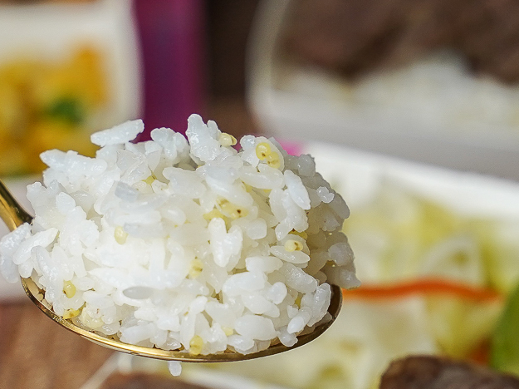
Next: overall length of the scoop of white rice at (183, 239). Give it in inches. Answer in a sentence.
The estimate for the length of the scoop of white rice at (183, 239) is 2.5 inches.

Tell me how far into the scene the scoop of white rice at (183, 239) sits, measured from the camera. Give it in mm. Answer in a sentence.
The z-distance from the camera to the scoop of white rice at (183, 239) is 189 millimeters.

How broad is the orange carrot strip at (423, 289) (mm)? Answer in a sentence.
To fit around the orange carrot strip at (423, 289), the fingers should spread 4 millimeters.

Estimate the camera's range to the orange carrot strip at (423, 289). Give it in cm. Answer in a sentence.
From where the picture was taken, the orange carrot strip at (423, 289) is about 26.6 centimeters away.

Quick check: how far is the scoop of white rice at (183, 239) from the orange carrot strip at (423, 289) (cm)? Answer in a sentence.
The distance from the scoop of white rice at (183, 239) to the orange carrot strip at (423, 289) is 9.8 centimeters.

